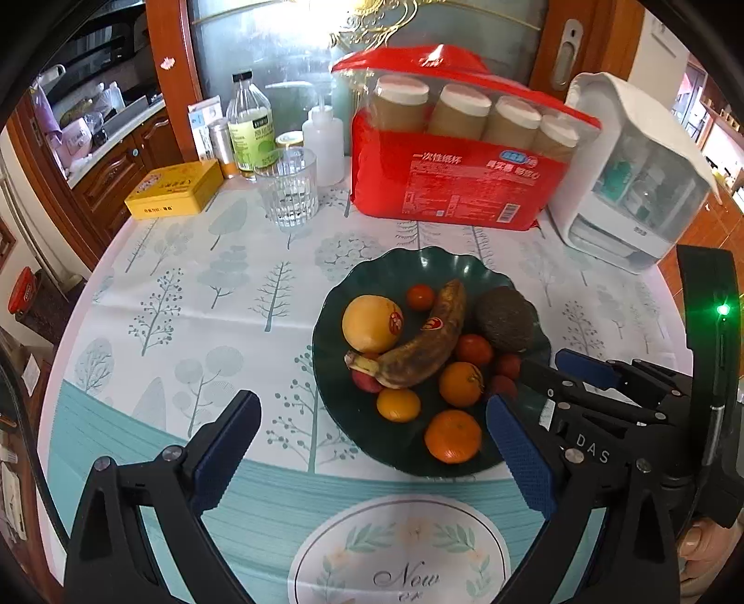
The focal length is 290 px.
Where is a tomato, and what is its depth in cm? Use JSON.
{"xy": [474, 349], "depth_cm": 24.8}
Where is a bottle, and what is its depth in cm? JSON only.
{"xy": [249, 109], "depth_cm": 33.0}
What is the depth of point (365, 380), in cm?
23.5
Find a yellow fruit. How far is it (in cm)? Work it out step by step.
Position in the image: (373, 319)
Endpoints: (342, 324), (402, 324)
Size in the image = 402 - 342 = 60 px
Physical size ≈ 5.2 cm
Depth = focal length × physical size / size in the image = 290 × 5.2 / 60 = 25.1 cm
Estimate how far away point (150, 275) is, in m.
0.319
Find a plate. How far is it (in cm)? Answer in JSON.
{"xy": [388, 275], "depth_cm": 31.0}
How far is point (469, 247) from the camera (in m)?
0.364
